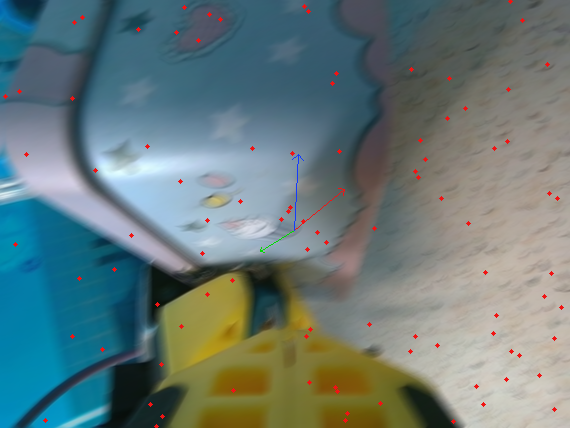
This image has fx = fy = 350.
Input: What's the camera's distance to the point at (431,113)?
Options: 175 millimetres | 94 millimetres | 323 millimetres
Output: 175 millimetres
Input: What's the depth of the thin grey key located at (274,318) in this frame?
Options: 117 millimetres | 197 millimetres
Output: 117 millimetres
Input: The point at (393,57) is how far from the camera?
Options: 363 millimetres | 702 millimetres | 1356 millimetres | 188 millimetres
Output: 188 millimetres
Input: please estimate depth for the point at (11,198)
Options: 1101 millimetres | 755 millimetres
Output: 755 millimetres
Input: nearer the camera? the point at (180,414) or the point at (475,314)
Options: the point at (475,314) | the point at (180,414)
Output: the point at (180,414)
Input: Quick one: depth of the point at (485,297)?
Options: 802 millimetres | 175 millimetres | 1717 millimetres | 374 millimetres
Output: 175 millimetres
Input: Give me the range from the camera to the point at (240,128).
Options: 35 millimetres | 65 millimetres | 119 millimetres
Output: 65 millimetres
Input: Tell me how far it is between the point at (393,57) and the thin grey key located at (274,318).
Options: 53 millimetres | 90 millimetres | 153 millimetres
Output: 153 millimetres
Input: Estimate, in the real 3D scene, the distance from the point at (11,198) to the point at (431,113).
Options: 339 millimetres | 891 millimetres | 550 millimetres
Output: 891 millimetres
